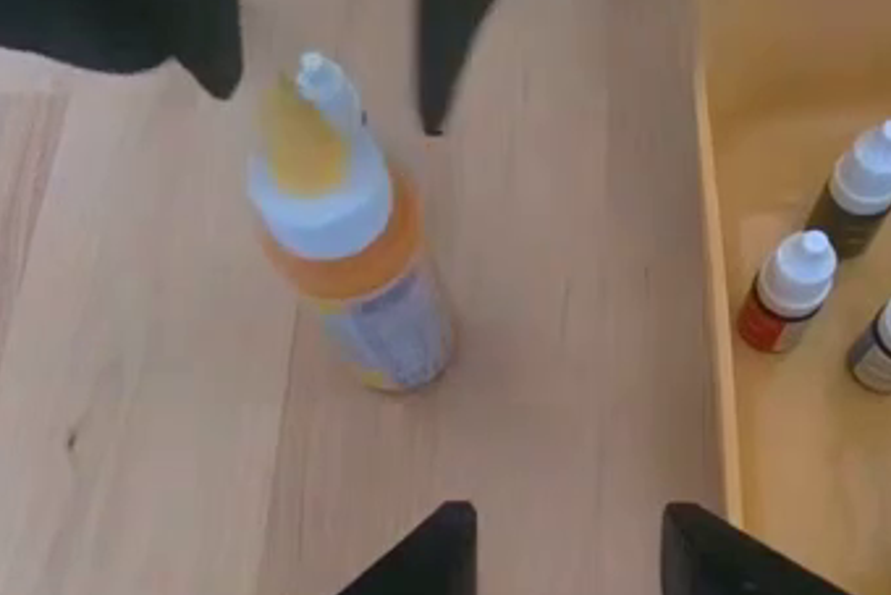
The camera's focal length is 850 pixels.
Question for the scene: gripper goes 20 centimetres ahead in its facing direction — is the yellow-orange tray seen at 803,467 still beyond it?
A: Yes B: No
B
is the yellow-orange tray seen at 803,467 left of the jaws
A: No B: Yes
A
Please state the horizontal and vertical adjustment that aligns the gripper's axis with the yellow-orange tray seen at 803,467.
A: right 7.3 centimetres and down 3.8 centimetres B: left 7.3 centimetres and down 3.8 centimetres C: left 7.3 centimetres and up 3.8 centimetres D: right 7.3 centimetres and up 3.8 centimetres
A
